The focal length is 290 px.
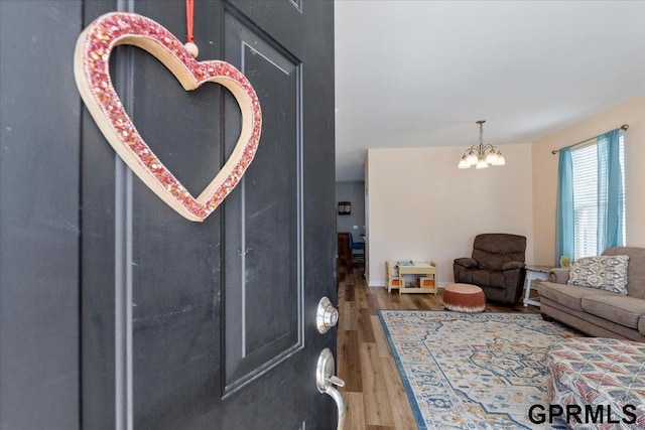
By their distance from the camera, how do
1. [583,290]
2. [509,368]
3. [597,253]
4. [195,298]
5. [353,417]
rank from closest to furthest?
[195,298] < [353,417] < [509,368] < [583,290] < [597,253]

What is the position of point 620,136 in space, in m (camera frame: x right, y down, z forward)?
(3.38, -0.89, 3.24)

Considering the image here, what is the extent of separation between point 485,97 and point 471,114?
482 millimetres

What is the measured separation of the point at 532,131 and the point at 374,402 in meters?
4.46

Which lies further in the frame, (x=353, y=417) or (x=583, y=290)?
(x=583, y=290)

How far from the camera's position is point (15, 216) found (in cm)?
23

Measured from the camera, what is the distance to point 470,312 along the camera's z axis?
364 cm

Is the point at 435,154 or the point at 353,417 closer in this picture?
the point at 353,417

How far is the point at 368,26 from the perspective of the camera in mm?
1954

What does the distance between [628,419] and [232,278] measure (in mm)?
1926

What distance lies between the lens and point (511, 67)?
2.50 m

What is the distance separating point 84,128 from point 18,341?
19 centimetres

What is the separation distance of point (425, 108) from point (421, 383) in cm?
284

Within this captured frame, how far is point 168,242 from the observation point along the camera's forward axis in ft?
1.10

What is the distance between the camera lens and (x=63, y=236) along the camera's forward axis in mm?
255

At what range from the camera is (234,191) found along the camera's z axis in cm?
43

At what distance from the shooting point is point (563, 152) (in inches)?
160

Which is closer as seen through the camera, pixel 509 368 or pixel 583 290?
pixel 509 368

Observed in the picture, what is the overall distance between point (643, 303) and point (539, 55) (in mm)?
2299

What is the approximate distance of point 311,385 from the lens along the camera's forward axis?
60 centimetres

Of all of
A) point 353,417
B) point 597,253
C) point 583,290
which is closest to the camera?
point 353,417

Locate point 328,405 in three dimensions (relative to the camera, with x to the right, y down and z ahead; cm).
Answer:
(1, 44, 67)

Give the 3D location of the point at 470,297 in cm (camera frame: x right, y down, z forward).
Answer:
(189, 106, 366)
